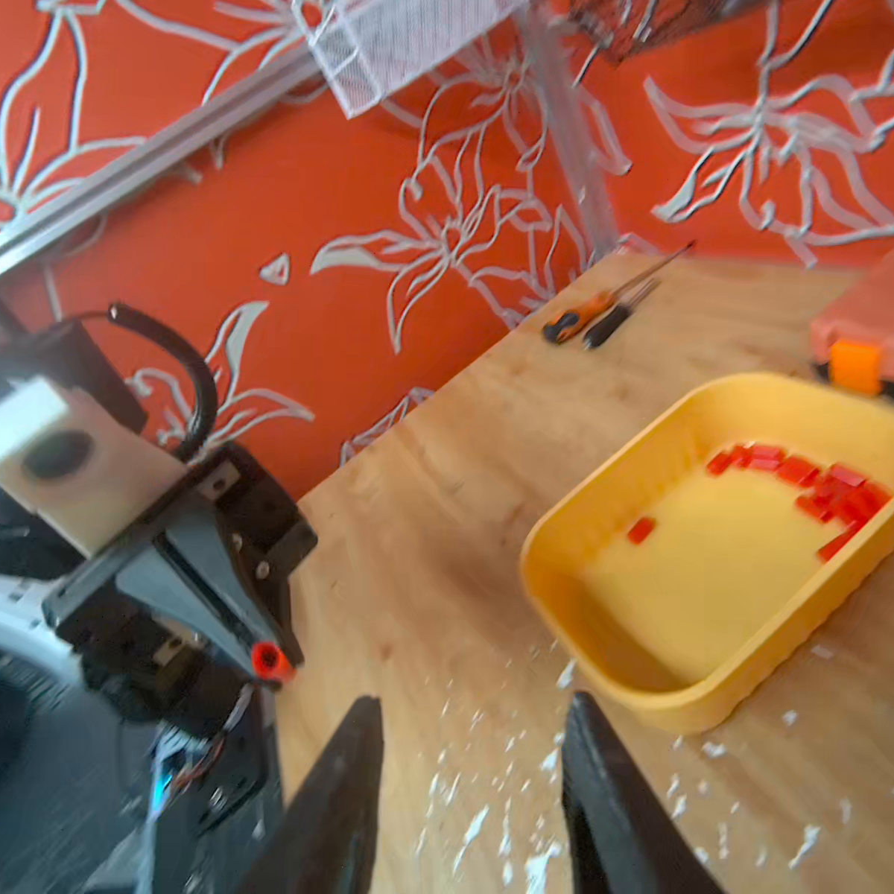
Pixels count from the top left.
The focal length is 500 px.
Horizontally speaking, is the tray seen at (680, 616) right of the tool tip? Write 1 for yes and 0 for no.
1
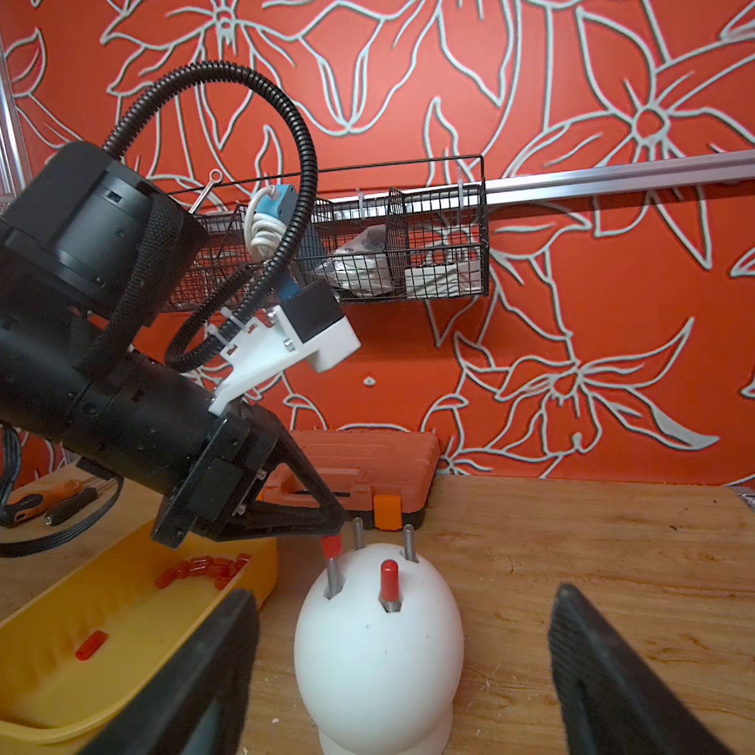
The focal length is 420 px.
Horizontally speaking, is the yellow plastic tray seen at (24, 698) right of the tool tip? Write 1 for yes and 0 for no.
0
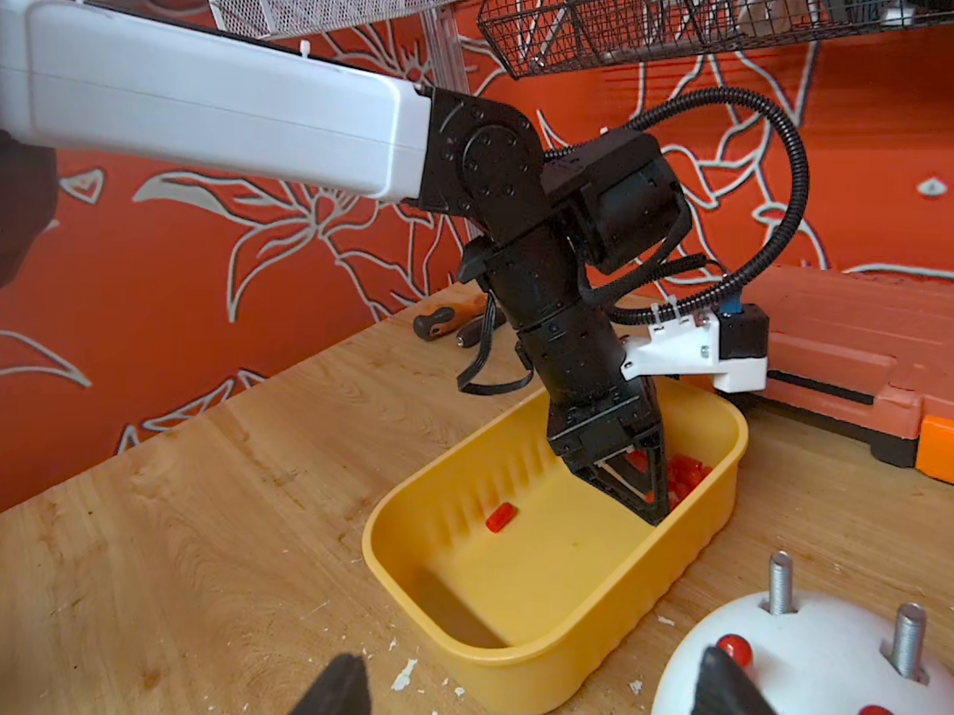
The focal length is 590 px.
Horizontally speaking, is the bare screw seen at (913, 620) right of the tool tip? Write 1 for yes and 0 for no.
1
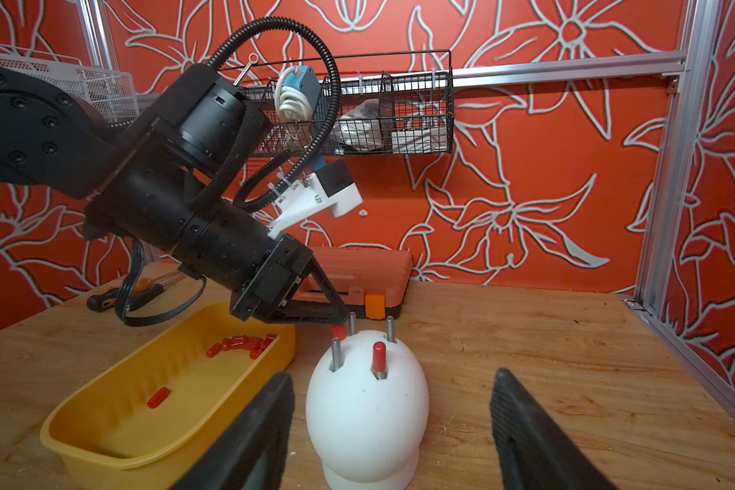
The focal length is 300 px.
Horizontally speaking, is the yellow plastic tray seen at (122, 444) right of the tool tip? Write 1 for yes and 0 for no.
0
